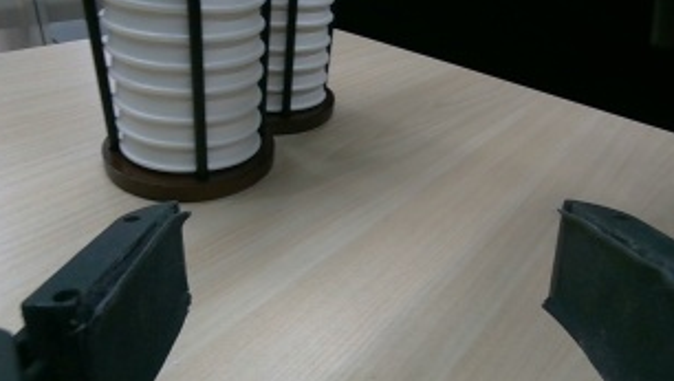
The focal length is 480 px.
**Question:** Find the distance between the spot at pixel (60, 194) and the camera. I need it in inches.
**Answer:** 10.5

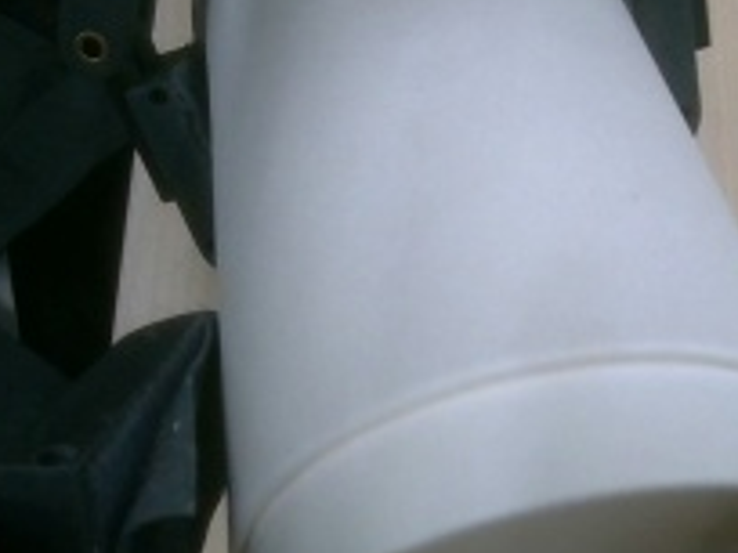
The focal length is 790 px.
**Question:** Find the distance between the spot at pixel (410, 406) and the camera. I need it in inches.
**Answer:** 2.4

